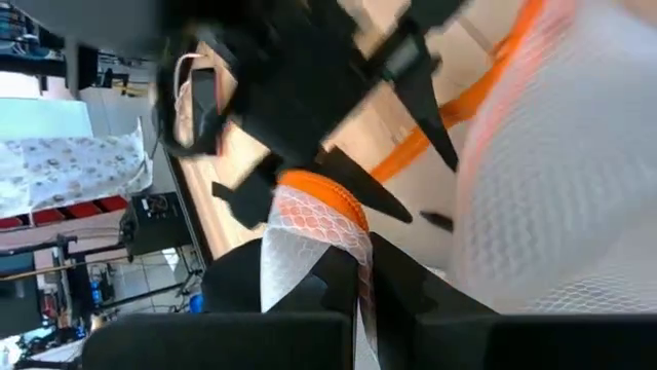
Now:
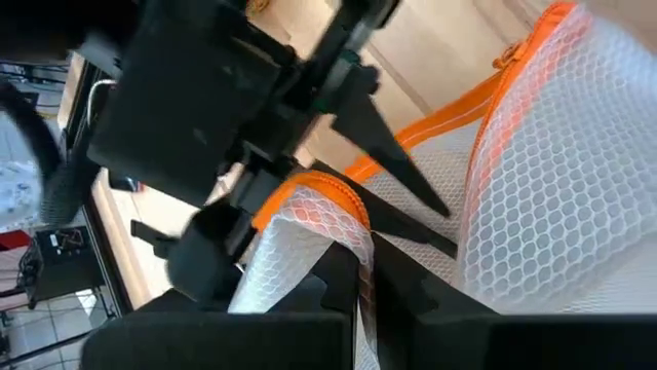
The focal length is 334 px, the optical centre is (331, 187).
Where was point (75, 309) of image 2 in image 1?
[162, 265]
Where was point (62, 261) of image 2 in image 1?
[151, 223]
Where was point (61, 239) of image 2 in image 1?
[150, 204]
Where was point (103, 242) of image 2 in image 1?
[189, 203]
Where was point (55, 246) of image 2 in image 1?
[147, 209]
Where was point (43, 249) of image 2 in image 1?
[137, 211]
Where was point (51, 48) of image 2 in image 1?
moved
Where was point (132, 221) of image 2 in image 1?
[213, 183]
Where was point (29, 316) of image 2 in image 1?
[127, 267]
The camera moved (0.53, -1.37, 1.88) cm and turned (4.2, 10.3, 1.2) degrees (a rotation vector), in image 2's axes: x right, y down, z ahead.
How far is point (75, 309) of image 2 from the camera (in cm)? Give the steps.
Match in image 1: (162, 265)
Lens distortion: small
Without the rotation = (162, 265) rotated by (-4.2, -10.3, -1.2) degrees = (75, 307)
Parallax in y = 307 − 309 = -2 px, too small to triangulate
Depth by eye ≈ 298.2 cm
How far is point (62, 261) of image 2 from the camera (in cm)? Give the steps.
Match in image 1: (151, 223)
Lens distortion: small
Without the rotation = (151, 223) rotated by (-4.2, -10.3, -1.2) degrees = (62, 259)
Parallax in y = 259 − 261 = -2 px, too small to triangulate
Depth by eye ≈ 203.4 cm
